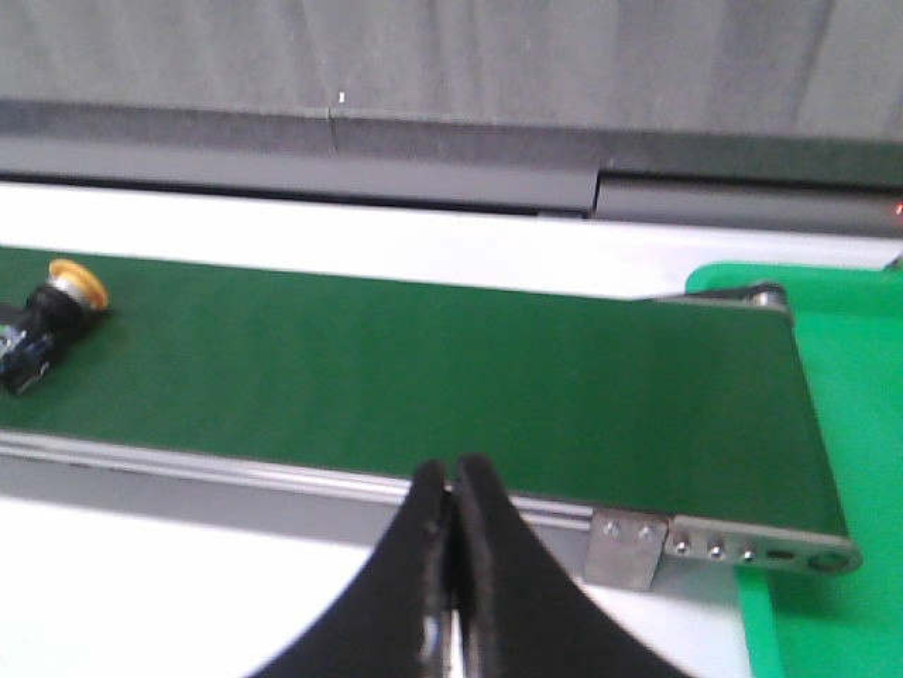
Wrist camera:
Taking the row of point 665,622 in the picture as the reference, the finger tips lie above it.
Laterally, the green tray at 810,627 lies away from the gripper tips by 17.4 cm to the right.
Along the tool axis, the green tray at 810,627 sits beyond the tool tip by 17.3 cm.
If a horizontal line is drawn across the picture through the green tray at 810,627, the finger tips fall above it.
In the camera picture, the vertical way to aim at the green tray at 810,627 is down.
